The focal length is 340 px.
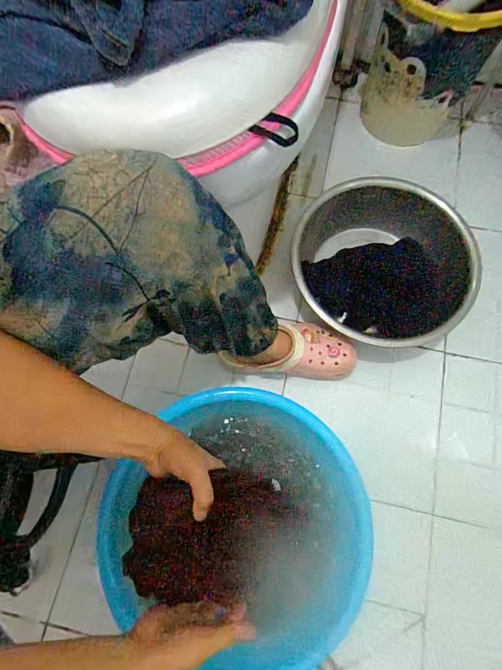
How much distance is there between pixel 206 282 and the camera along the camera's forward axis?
319 mm

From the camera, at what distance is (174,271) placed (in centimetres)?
28.1

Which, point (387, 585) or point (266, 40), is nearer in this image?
point (266, 40)

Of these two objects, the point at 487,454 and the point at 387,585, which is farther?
the point at 487,454

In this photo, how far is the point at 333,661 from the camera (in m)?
0.56

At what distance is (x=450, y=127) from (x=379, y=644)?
1.04 metres

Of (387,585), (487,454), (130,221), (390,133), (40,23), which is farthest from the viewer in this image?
(390,133)

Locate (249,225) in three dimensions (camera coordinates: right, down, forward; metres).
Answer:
(-0.002, -0.167, 0.521)

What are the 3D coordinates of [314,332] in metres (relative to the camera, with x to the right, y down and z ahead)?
(0.115, -0.004, 0.620)

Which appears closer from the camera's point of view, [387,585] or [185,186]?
[185,186]

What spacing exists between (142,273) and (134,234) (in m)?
0.04

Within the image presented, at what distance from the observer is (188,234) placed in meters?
0.27

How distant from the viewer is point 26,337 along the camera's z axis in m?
0.29

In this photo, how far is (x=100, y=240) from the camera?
23.9 cm

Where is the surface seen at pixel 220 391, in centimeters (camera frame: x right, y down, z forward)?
(-4.8, 8.7, 53.2)

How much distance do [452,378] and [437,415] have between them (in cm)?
8.1

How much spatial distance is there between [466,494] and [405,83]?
82.2cm

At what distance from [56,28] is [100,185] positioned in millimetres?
186

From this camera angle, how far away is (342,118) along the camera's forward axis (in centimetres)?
86.7

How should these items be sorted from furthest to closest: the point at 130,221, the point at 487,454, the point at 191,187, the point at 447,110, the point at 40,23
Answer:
the point at 447,110, the point at 487,454, the point at 40,23, the point at 191,187, the point at 130,221

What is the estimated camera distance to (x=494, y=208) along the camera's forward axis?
3.045 ft

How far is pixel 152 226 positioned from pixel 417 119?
805 mm

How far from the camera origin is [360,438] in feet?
2.17
